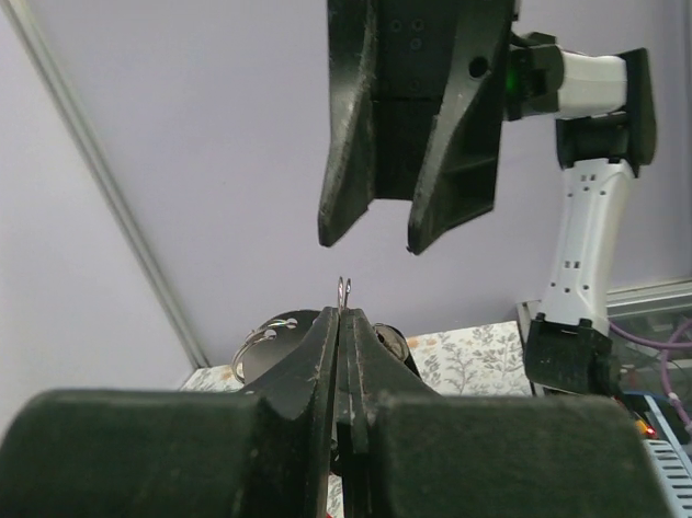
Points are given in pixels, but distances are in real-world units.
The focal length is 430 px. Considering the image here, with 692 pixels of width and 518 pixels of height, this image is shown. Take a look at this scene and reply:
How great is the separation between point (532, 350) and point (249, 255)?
602mm

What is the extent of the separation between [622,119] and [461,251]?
0.368m

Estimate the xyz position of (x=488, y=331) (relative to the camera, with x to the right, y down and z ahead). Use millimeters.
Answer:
(252, 128, 749)

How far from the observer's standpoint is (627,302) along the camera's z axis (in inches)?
27.27

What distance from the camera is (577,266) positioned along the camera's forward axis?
0.454 meters

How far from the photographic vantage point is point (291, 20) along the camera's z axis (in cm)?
69.3

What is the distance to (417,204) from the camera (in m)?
0.149

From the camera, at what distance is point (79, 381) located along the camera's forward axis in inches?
29.47

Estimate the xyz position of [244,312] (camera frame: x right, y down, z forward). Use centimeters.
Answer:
(-22.9, 12.1, 95.6)

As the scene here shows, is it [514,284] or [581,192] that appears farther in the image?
[514,284]

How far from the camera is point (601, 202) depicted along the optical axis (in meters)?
0.451

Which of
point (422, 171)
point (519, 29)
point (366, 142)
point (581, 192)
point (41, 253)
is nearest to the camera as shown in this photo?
point (422, 171)

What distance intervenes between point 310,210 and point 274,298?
0.730 feet

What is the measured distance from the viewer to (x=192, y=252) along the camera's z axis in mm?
923

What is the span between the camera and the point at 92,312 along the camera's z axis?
0.800 metres

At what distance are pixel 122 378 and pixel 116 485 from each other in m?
0.934

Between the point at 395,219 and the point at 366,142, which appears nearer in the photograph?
the point at 366,142

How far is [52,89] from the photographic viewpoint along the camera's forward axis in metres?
0.813

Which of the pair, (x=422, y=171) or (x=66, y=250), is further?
(x=66, y=250)

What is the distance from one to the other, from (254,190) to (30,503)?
831 mm

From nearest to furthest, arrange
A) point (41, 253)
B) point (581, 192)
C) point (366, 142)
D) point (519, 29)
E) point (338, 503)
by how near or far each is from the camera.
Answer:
point (338, 503), point (366, 142), point (581, 192), point (519, 29), point (41, 253)

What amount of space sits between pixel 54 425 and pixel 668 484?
551 mm

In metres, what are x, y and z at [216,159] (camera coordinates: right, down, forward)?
(-0.249, -0.192, 0.823)
